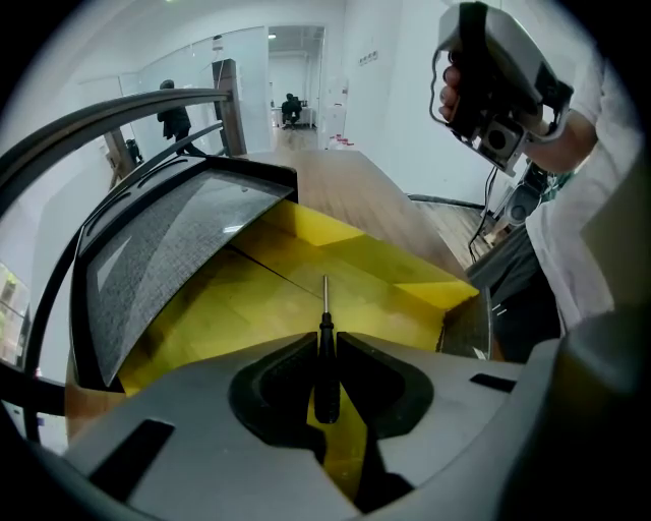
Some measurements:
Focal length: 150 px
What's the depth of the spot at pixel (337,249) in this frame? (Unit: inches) Roughly 6.2 inches.
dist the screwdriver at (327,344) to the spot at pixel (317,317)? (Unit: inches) Around 1.1 inches.
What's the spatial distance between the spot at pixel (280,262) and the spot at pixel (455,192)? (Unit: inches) My estimate is 112.7 inches.
